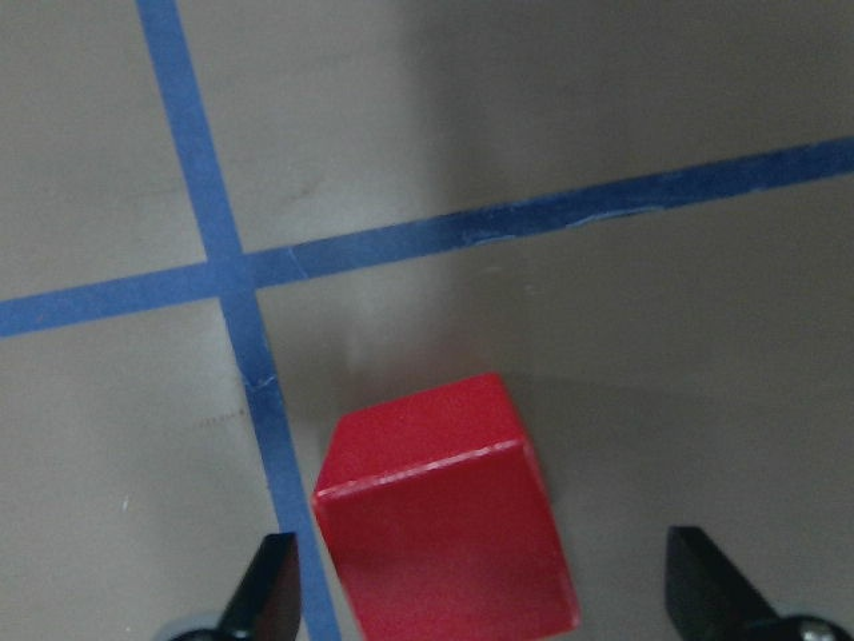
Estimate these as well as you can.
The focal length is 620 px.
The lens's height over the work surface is 7 in.
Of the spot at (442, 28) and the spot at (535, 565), the spot at (442, 28) is lower.
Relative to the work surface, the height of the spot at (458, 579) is 2 in.
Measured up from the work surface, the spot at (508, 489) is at 2 in.
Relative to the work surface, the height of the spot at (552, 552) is 2 in.
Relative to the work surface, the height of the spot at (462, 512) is 2 in.
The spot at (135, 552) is 0 in above the work surface.
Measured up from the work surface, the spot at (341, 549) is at 2 in.
